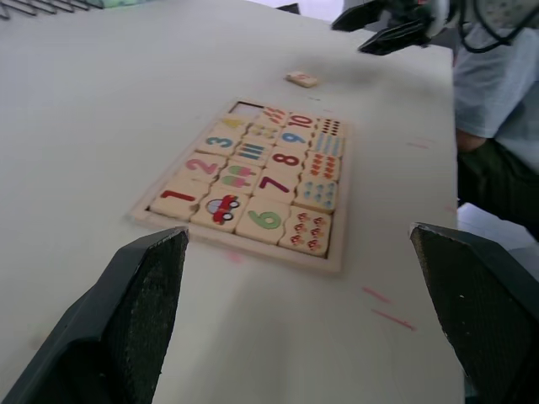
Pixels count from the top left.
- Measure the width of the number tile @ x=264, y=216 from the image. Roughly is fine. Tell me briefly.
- Side to side, the width of the number tile @ x=264, y=216 is about 1 inch.
